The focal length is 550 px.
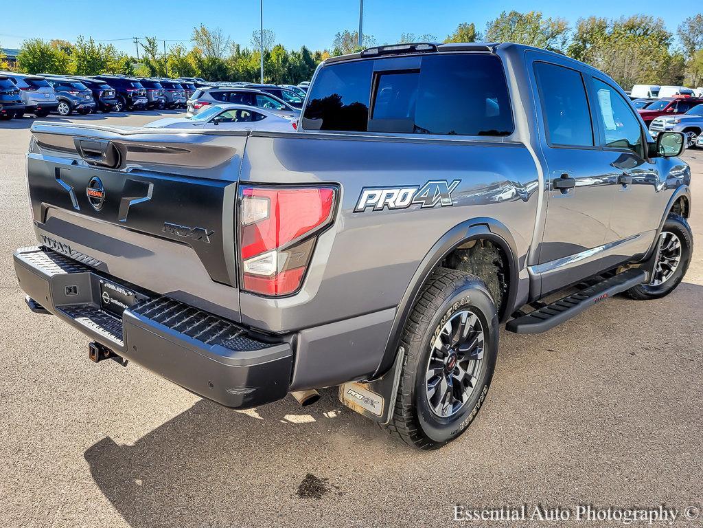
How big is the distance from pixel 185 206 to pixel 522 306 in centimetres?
223

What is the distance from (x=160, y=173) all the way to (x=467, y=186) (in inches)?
55.3

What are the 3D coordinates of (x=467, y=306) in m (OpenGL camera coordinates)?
(0.59, -0.22, -2.76)

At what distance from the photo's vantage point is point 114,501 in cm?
235

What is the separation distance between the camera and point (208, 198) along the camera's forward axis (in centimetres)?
204

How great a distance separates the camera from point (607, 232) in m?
4.00

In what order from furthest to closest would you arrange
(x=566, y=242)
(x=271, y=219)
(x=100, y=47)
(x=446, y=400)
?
(x=100, y=47)
(x=566, y=242)
(x=446, y=400)
(x=271, y=219)

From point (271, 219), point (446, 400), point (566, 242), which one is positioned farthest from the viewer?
point (566, 242)

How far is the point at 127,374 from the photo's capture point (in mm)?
3457

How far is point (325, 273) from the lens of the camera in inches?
80.8

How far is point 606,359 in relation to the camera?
154 inches

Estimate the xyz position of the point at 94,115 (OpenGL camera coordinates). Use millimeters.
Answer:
(-12778, 7387, -27234)

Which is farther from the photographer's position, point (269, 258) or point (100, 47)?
point (100, 47)

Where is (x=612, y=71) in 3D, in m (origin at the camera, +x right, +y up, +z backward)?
(27.57, 20.33, -57.84)

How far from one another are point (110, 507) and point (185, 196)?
136 centimetres

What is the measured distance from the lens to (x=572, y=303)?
3756 millimetres

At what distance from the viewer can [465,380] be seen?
9.55 ft

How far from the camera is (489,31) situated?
2820 inches

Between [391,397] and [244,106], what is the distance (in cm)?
1346

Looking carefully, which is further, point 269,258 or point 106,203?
point 106,203

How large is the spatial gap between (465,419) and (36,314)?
134 inches

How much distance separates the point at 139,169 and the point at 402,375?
1455 mm

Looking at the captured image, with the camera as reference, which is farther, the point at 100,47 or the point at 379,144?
the point at 100,47
